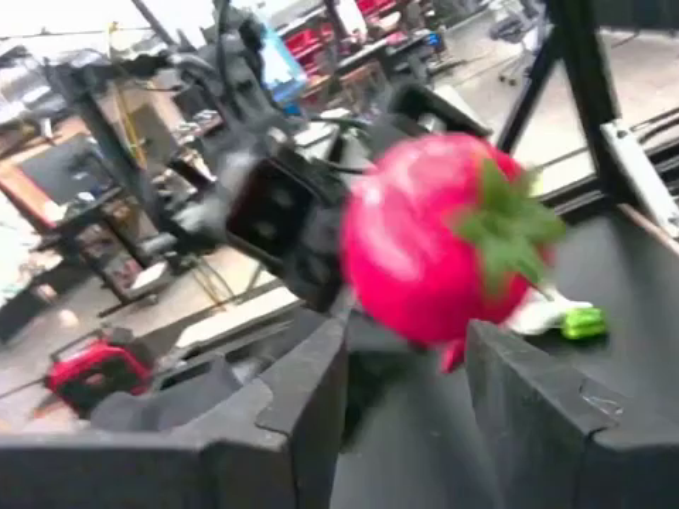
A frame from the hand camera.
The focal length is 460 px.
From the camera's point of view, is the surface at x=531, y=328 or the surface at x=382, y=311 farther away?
The surface at x=531, y=328.
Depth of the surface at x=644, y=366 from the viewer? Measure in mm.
358 mm.
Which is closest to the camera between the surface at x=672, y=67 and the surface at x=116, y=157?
The surface at x=116, y=157.
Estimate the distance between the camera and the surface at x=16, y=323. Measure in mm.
5039 mm.
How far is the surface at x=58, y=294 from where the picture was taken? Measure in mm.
5120 mm.
